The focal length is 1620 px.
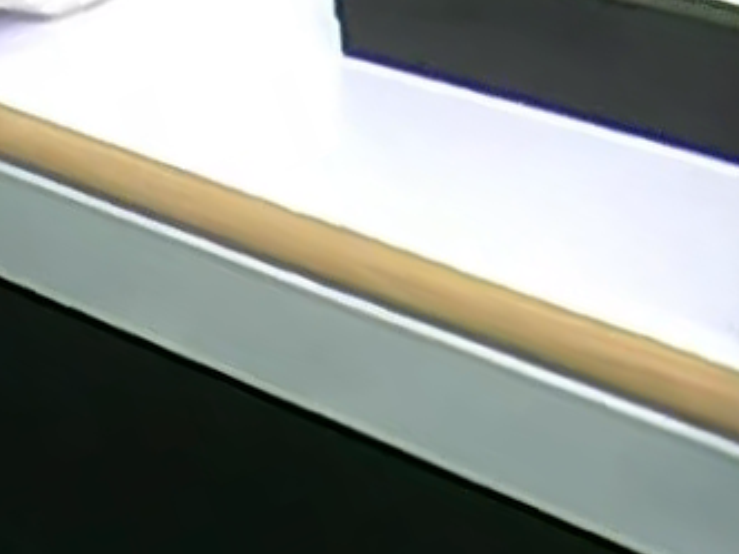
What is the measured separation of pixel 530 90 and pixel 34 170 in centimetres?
12.8

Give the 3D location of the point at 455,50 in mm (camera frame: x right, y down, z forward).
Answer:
(21, -57, 405)

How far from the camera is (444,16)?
39.9cm

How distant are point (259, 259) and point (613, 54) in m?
0.096

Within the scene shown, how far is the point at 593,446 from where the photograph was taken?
0.355 m

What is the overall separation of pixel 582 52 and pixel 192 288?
11.2 cm

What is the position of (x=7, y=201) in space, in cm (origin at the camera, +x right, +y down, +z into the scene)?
(-9.7, -2.0, 43.4)

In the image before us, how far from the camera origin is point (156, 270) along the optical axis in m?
0.410

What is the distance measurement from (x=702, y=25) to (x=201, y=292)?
13.7 cm

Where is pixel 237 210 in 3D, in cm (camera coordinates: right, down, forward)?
(-3.1, -1.6, 38.0)

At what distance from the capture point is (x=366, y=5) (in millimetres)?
410

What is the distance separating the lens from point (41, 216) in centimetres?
42.8

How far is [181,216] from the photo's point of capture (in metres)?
0.391

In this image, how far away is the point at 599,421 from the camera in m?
0.348

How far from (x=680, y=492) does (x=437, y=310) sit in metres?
0.065

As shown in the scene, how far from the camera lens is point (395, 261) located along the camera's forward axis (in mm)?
360

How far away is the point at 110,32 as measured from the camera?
461 millimetres

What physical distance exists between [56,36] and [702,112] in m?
0.185
